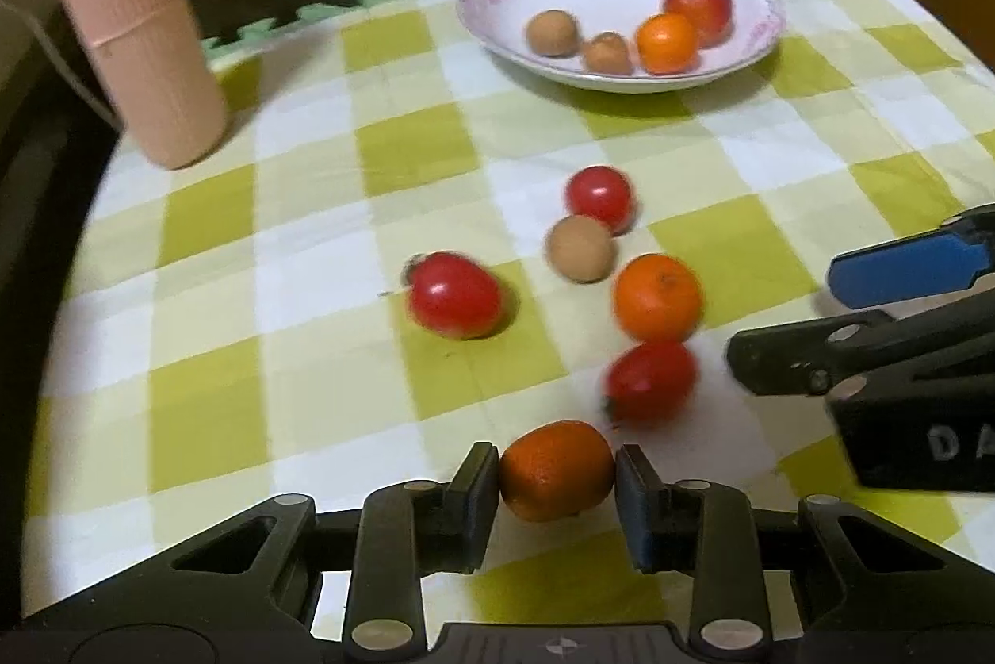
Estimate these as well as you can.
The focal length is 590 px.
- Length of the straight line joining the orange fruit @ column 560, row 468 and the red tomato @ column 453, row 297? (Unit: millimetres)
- Close to 82 mm.
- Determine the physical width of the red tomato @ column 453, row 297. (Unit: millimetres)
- Somewhere near 33 mm.
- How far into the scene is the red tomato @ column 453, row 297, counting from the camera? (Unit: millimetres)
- Roughly 200 mm.
